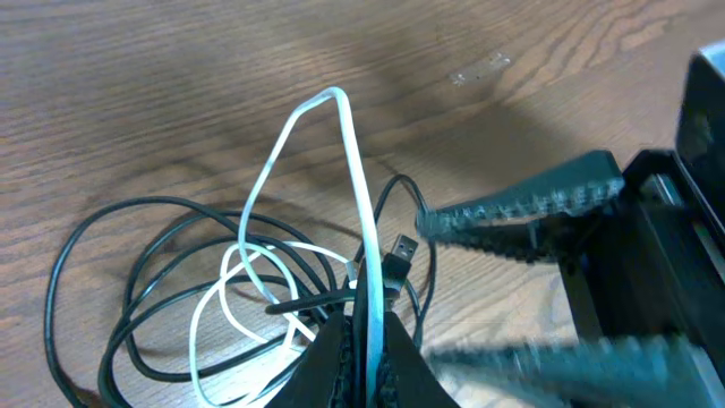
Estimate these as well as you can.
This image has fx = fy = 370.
Input: the camera and point (539, 228) less than 30 centimeters apart?
(A) No
(B) Yes
Output: (B) Yes
Input: Tell me the distance from the viewpoint to point (146, 23).
(A) 14 centimeters
(B) 28 centimeters
Output: (B) 28 centimeters
Input: If you measured straight from point (356, 217) to point (571, 247) with a ruler, what would you get?
(A) 17 centimeters
(B) 37 centimeters
Output: (A) 17 centimeters
